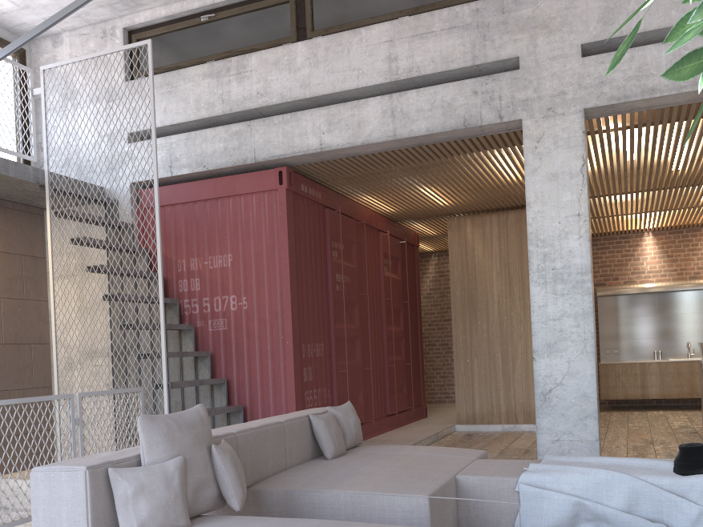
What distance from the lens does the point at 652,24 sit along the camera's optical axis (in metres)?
6.16

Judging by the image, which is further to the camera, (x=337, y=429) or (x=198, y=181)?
(x=198, y=181)

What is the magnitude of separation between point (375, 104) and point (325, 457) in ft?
11.7

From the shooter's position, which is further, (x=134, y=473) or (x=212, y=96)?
(x=212, y=96)

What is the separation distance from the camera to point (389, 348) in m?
10.1

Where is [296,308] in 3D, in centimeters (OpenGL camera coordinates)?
(-58, -48, -737)

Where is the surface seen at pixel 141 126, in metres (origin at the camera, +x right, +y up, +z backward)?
(-2.33, 1.51, -8.06)

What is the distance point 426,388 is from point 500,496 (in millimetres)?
10522

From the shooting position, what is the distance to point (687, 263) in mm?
13016

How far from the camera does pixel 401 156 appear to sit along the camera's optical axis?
7.51 meters

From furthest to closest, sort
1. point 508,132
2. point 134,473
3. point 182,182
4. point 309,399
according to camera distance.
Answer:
point 182,182
point 309,399
point 508,132
point 134,473

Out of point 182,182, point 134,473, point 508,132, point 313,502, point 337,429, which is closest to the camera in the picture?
point 134,473

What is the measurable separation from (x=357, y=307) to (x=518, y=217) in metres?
2.92

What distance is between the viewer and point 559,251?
20.4ft

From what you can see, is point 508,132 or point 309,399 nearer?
point 508,132

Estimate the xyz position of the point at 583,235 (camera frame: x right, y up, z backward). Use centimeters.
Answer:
(201, 24, -617)

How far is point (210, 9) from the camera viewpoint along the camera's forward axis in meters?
7.97

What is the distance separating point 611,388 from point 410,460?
863cm

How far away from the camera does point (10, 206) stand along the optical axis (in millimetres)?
7915

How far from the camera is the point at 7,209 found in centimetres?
788

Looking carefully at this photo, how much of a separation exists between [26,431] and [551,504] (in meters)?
6.10

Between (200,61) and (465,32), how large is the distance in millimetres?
2911

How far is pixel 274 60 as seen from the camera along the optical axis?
295 inches
